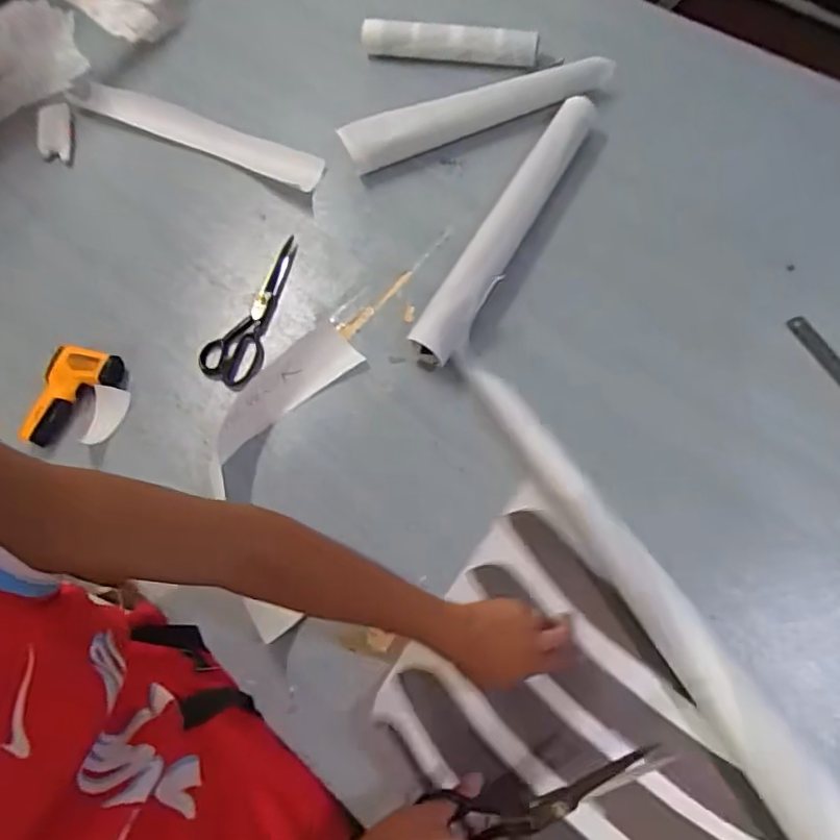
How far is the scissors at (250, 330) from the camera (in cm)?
90.5
